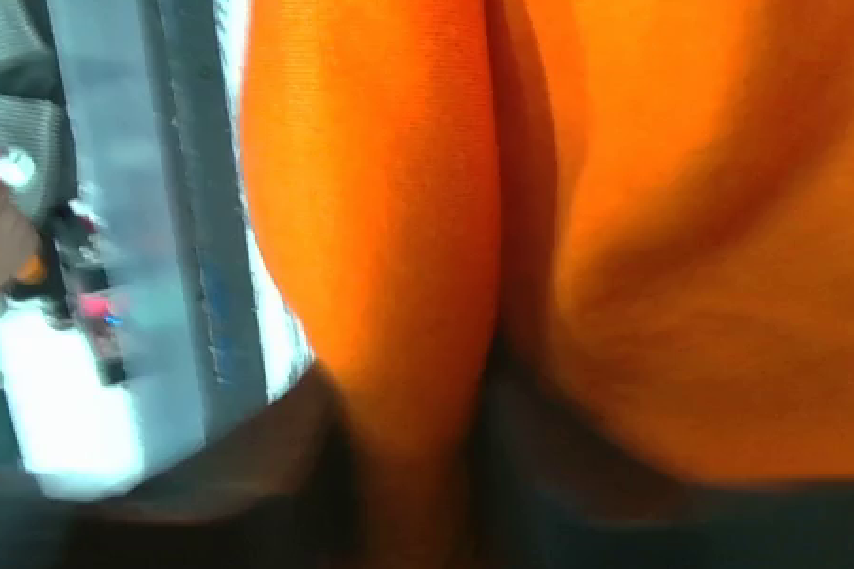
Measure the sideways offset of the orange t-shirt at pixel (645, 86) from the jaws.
1.1in to the right
